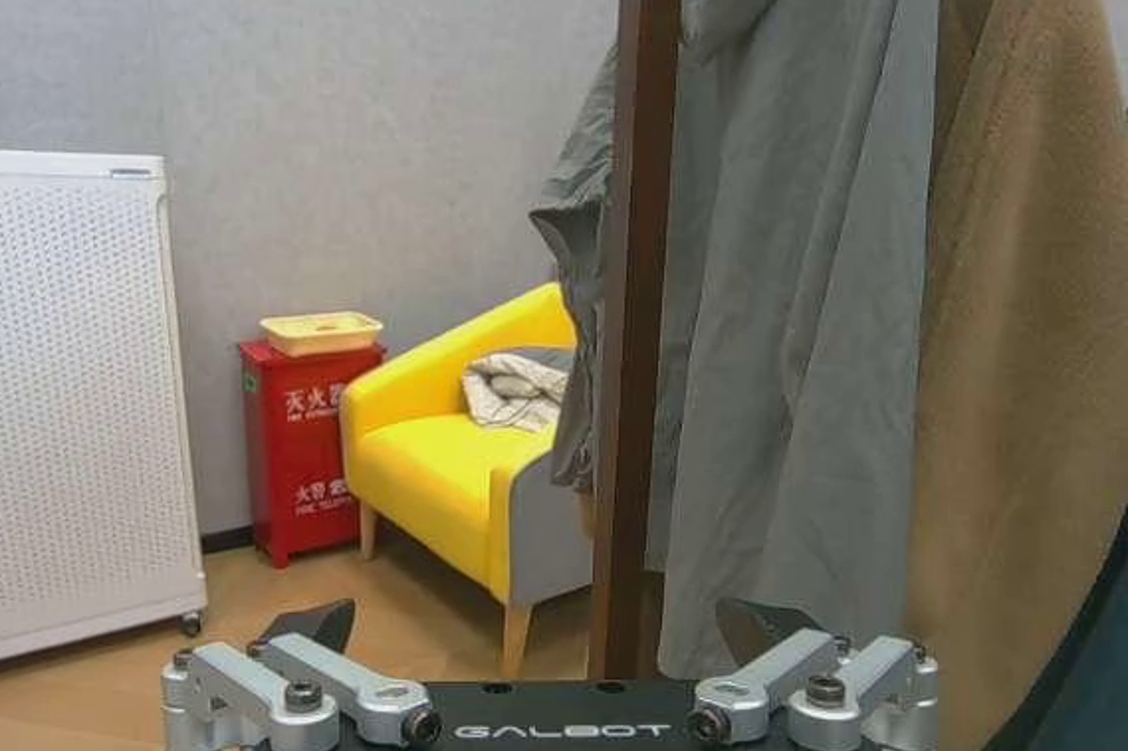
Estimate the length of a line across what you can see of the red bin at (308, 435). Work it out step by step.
Physical size ≈ 52.3 cm
Opposite edges: (305, 550), (311, 356)
Apparent size = √((311 − 305)² + (550 − 356)²) = 194 px
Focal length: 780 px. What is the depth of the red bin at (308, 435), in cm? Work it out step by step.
Depth = focal length × physical size ÷ apparent size = 780 × 52.3 ÷ 194 = 210.3 cm
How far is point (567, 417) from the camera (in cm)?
93.2
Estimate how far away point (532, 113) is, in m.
2.376
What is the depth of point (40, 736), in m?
1.425
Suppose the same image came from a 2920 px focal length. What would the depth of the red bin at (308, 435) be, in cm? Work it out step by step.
Depth = focal length × physical size ÷ apparent size = 2920 × 52.3 ÷ 194 = 787.2 cm
